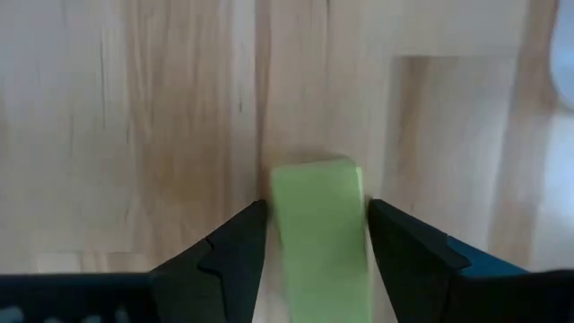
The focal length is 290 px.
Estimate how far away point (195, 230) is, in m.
0.113
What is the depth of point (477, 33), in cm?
9.9
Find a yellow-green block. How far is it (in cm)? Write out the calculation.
Position in the image: (317, 187)
Edge pixels: (283, 248), (364, 240)
Size in pixels = sqrt((364 - 283)^2 + (248 - 240)^2) = 81 px
Physical size ≈ 2.8 cm
Distance from the camera = focal length * physical size / size in pixels = 290 * 2.8 / 81 = 10.0 cm
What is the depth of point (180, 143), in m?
0.106
